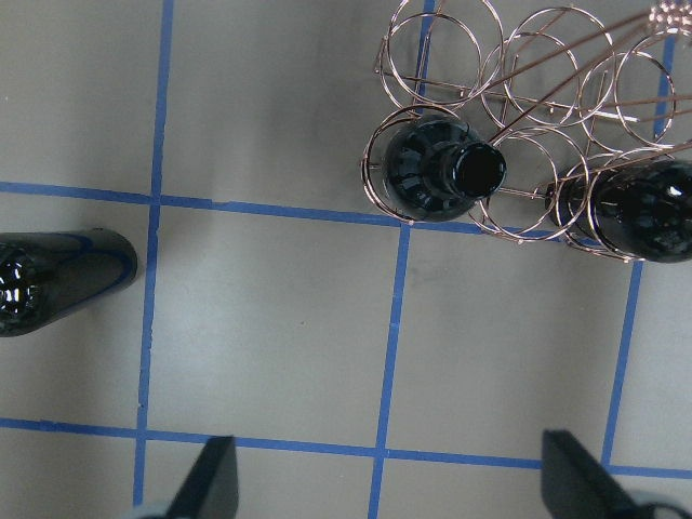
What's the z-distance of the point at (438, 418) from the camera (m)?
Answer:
Approximately 0.514 m.
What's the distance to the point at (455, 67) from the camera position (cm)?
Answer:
Approximately 47.7 cm.
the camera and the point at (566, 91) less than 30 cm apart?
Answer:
No.
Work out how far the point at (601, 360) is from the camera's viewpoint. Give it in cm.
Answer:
Approximately 51.2 cm.
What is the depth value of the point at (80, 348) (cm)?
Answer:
Approximately 49.7 cm.
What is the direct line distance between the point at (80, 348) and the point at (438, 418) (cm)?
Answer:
Approximately 36.8 cm.
